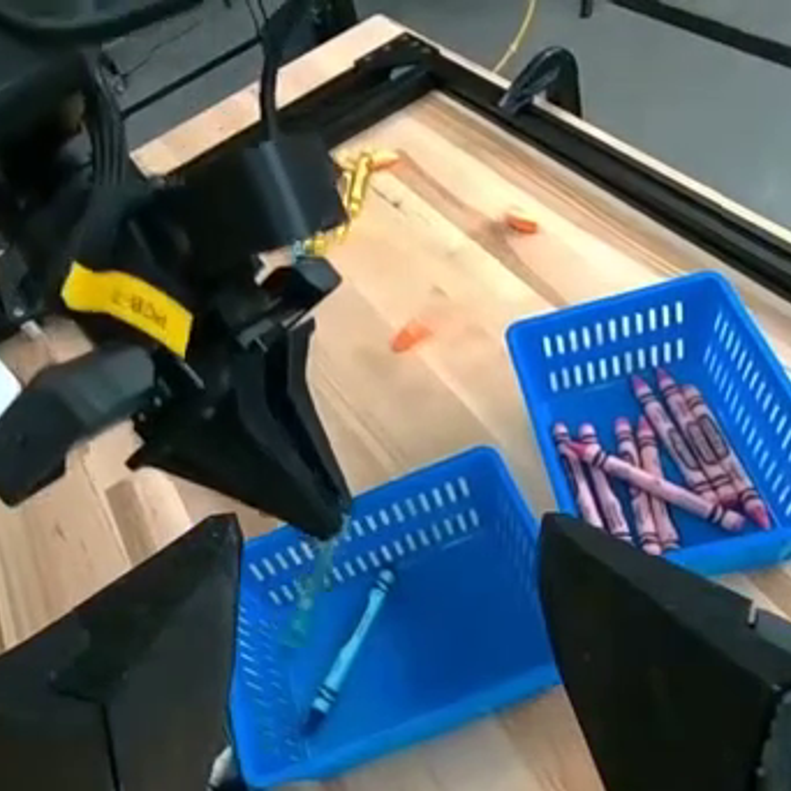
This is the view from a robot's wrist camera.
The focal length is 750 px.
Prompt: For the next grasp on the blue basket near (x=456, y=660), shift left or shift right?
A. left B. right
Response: B. right

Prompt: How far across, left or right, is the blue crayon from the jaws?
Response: left by 10 millimetres

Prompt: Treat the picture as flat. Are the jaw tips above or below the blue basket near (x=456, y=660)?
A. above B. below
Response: A. above

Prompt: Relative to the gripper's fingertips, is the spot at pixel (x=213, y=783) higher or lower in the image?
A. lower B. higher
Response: A. lower

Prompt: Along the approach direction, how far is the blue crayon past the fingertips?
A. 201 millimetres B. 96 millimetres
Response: A. 201 millimetres

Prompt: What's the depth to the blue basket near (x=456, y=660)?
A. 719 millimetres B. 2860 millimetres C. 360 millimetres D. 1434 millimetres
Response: C. 360 millimetres

